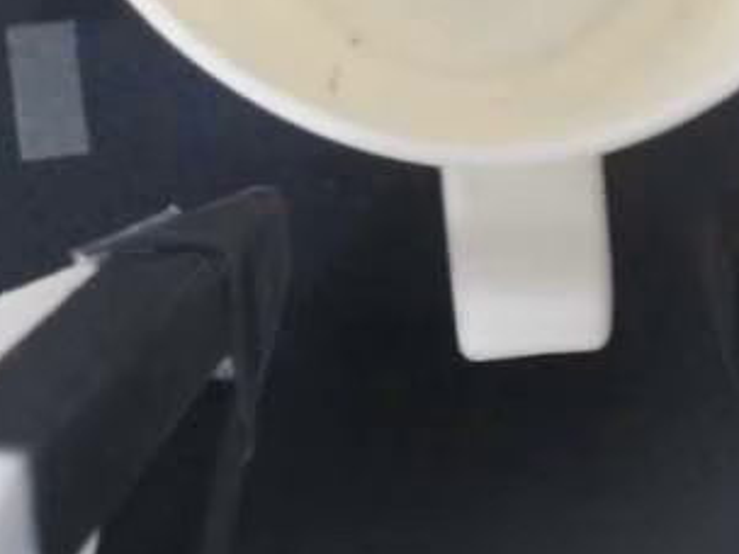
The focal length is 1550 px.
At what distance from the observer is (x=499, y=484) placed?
0.222 metres

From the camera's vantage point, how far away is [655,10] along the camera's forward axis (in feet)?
0.636

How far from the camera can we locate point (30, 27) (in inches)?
8.74

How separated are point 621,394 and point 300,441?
0.046 meters

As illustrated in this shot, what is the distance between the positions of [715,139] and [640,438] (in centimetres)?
4.4

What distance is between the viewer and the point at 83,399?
7.9cm

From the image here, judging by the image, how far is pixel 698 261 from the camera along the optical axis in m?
0.218

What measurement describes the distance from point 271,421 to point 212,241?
116mm

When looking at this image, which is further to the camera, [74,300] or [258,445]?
[258,445]

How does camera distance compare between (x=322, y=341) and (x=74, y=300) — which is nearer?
(x=74, y=300)

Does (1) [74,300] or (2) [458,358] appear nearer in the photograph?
(1) [74,300]

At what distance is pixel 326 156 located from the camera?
22.2cm

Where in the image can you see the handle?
[526,268]

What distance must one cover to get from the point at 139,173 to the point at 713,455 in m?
0.091

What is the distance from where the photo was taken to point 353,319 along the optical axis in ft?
0.728

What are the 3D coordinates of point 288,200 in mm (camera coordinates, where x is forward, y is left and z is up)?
(222, 12, 11)

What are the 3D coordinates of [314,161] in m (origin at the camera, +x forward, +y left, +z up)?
(0.222, 0.008, 0.016)

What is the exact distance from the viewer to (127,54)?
222mm
